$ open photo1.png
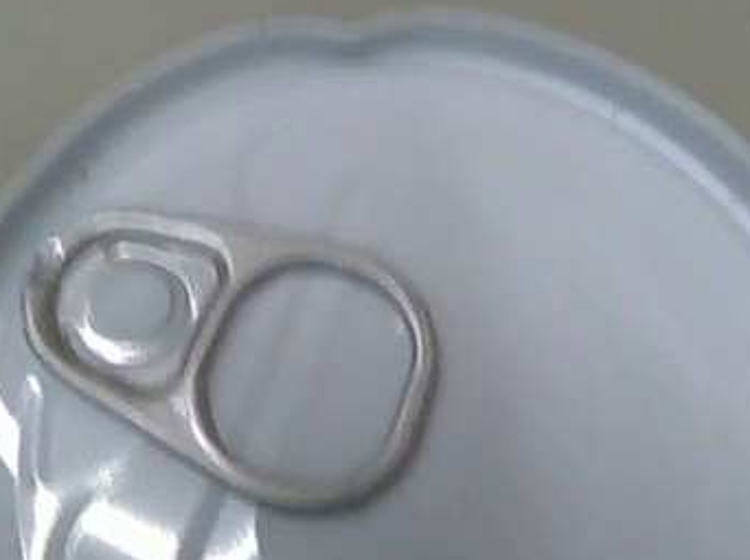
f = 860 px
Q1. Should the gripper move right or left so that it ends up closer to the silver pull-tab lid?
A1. Left.

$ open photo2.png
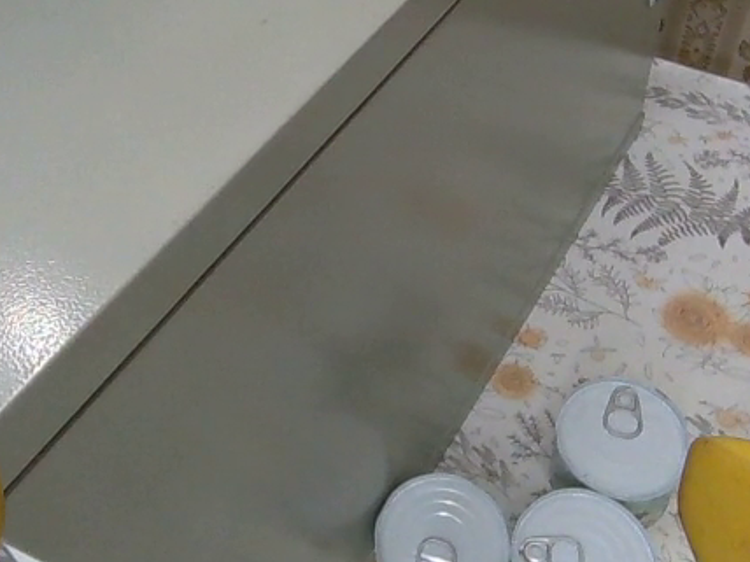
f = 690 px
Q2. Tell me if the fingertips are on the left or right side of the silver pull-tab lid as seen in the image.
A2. Left.

